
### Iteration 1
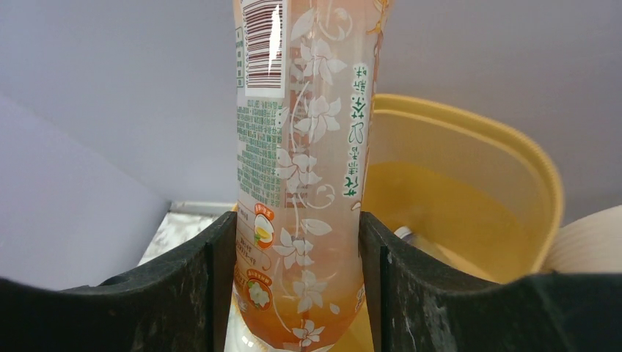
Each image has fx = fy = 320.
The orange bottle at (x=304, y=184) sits 11.1 cm from the camera.
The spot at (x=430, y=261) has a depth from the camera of 8.8 cm.
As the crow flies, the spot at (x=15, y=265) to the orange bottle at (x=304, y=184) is 80.8 cm.
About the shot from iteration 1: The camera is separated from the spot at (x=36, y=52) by 47.1 cm.

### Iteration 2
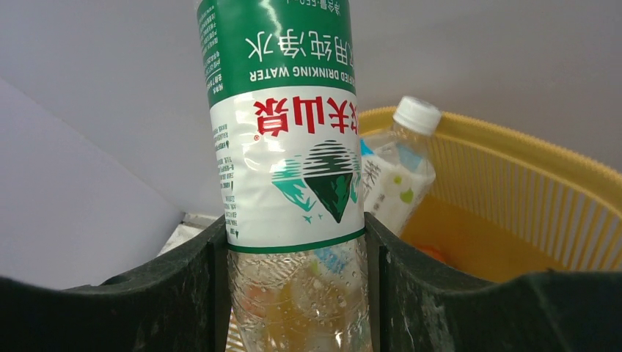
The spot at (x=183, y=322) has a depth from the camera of 7.8 cm.
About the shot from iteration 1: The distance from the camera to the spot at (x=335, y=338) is 12.6 cm.
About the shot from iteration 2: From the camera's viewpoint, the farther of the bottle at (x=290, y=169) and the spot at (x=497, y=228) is the spot at (x=497, y=228).
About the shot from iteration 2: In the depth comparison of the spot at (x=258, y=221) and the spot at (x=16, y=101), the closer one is the spot at (x=258, y=221).
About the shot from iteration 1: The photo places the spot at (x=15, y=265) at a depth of 63.1 cm.
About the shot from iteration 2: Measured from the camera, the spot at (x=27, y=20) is 40.1 cm away.
